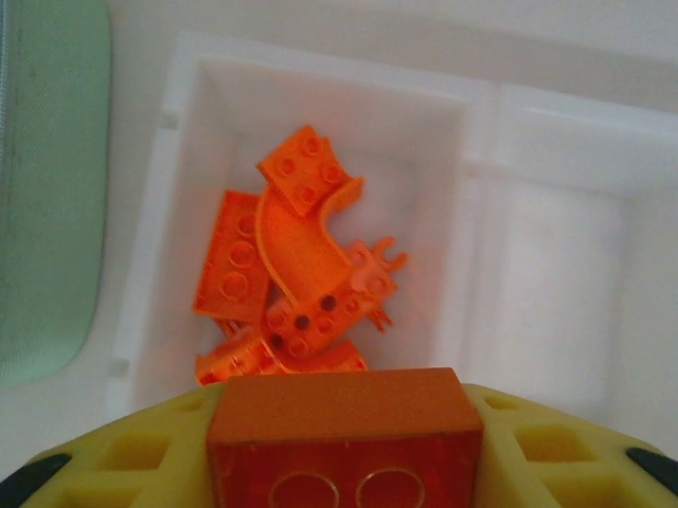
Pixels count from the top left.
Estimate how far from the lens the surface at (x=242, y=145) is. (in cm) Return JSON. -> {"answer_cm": 22.1}
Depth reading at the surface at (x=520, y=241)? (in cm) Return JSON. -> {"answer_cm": 22.7}
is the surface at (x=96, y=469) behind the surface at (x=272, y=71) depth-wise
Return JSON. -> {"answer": false}
